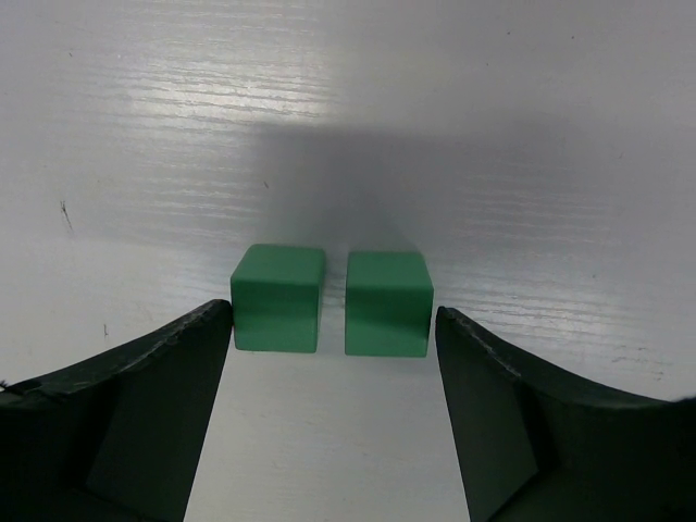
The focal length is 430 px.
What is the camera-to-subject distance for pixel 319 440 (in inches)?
8.37

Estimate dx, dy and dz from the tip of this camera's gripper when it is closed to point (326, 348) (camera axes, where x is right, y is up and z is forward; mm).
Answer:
(-3, -20, 40)

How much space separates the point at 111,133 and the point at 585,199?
176mm

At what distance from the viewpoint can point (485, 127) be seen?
0.148 metres

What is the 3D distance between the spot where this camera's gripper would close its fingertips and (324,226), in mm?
35

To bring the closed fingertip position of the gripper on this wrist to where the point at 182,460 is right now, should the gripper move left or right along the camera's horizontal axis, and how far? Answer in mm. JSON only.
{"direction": "left", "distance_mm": 37}

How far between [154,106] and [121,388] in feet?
0.354

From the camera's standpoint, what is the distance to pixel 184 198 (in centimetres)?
16.2

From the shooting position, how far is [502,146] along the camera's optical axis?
0.494ft

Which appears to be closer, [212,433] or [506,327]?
[506,327]

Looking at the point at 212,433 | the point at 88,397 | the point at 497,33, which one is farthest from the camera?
the point at 212,433

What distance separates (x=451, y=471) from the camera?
8.60 inches

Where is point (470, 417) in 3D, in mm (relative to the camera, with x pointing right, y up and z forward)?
(31, -38, 106)

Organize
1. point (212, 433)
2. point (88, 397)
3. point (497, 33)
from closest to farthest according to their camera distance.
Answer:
point (88, 397)
point (497, 33)
point (212, 433)

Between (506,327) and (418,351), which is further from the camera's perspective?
(506,327)

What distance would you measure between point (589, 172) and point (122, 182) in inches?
6.82

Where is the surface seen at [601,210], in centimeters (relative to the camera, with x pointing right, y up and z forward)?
(9.5, 2.1, 15.9)

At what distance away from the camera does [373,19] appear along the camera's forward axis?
13.6 centimetres

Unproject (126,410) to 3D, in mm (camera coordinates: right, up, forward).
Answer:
(-43, -28, 82)

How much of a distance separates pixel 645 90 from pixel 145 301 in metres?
0.205

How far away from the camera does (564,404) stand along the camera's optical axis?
0.062 m

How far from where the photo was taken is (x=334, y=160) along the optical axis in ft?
0.507

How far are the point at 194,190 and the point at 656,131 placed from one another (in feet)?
0.548

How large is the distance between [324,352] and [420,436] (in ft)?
0.221

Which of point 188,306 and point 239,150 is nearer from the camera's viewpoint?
point 239,150

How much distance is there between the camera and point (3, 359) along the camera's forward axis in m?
0.198

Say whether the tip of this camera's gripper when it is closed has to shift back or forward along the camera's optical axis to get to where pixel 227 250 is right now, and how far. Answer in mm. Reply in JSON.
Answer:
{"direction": "forward", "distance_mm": 21}
